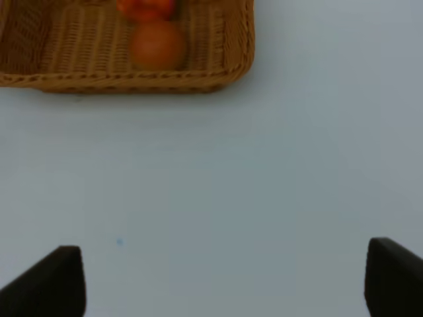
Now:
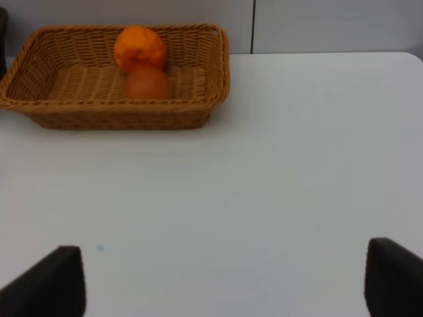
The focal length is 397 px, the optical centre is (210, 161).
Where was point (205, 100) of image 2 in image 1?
[227, 72]
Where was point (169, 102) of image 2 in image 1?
[184, 74]
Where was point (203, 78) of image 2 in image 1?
[221, 21]
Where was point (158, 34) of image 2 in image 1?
out of view
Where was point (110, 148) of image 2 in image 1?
[120, 120]
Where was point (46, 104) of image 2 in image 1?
[44, 78]
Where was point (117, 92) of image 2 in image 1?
[122, 43]
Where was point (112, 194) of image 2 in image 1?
[127, 178]
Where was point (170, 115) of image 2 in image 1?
[186, 86]
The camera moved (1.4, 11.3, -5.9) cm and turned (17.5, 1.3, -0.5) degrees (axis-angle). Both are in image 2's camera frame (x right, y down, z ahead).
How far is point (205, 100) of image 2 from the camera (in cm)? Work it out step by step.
In image 1: (227, 72)
Lens distortion: small
Without the rotation = (227, 72) rotated by (-17.5, -1.3, 0.5) degrees = (218, 195)
Shift in y = 195 - 100 = 95 px
Pixels from centre = 195 - 161 = 34 px
Depth = (focal length · move down - pixels from centre · move ahead) / shift = (397 · 11.3 - 34 · (-5.9)) / 95 = (4486.1 - (-200.6)) / 95 = 4686.7 / 95 = 49.3 cm
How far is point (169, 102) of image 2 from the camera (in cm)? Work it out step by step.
In image 1: (184, 74)
Lens distortion: small
Without the rotation = (184, 74) rotated by (-17.5, -1.3, 0.5) degrees = (176, 196)
Shift in y = 196 - 102 = 94 px
Pixels from centre = 196 - 161 = 35 px
Depth = (focal length · move down - pixels from centre · move ahead) / shift = (397 · 11.3 - 35 · (-5.9)) / 94 = (4486.1 - (-206.5)) / 94 = 4692.6 / 94 = 49.9 cm
